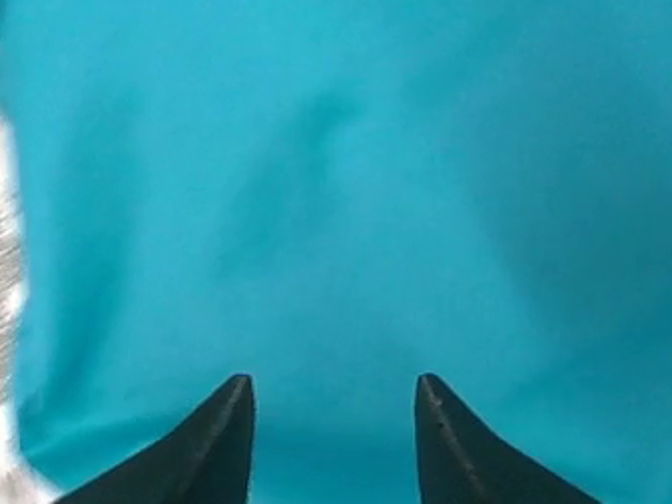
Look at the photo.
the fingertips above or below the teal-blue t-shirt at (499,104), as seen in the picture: Below.
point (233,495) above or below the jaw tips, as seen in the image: Below.
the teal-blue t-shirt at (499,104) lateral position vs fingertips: Right: 0.049 meters.
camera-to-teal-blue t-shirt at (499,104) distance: 0.238 meters.
